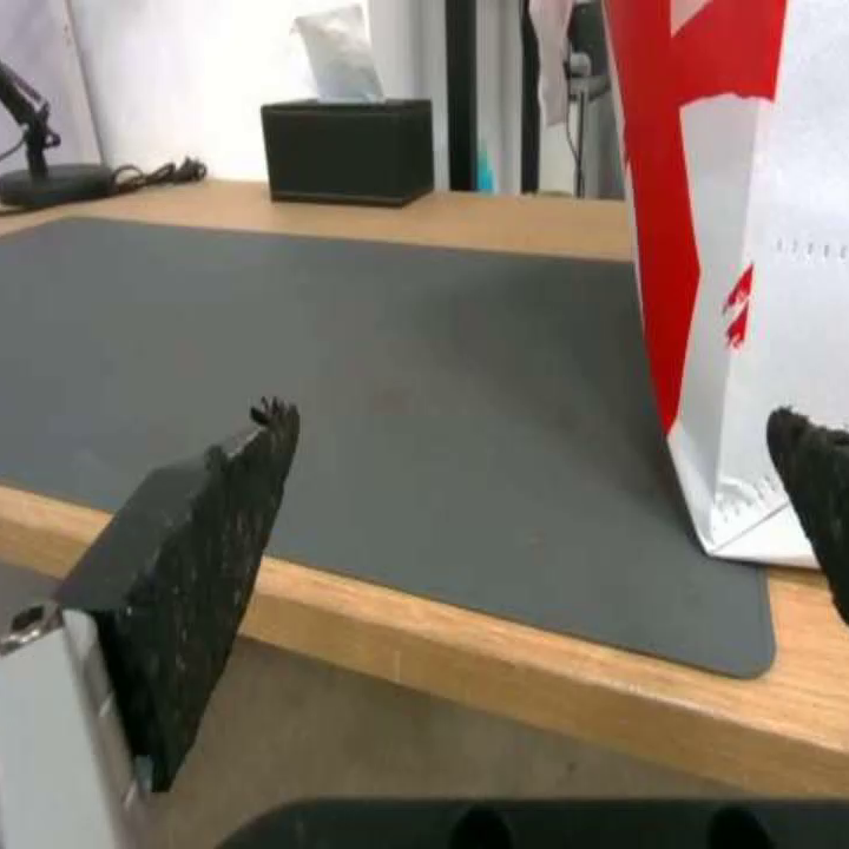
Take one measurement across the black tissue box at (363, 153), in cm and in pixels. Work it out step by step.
True size ≈ 22.8 cm
Edge pixels: (267, 153), (432, 153)
Size in pixels = 432 - 267 = 165 px
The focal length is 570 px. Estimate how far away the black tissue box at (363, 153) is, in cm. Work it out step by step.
Distance from the camera = focal length × true size / size in pixels = 570 × 22.8 / 165 = 78.8 cm
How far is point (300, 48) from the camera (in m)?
0.857
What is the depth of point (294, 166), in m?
0.784
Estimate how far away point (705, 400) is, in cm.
22.8
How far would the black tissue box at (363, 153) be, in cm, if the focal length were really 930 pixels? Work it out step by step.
Distance from the camera = focal length × true size / size in pixels = 930 × 22.8 / 165 = 128.5 cm
